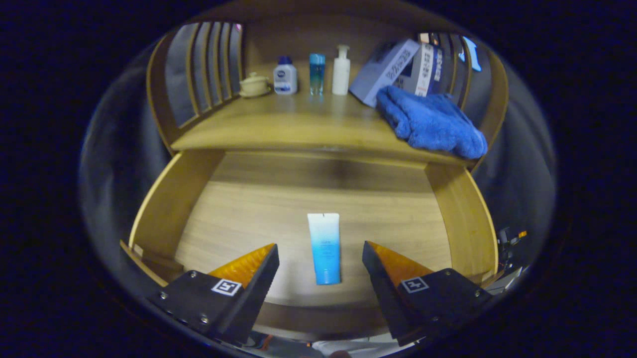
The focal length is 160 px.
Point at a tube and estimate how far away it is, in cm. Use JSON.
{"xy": [324, 247], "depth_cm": 21.4}
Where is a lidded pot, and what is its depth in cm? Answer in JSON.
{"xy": [254, 84], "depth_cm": 31.6}
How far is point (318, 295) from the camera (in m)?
0.177
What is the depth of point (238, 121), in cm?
24.4
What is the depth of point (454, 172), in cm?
22.9
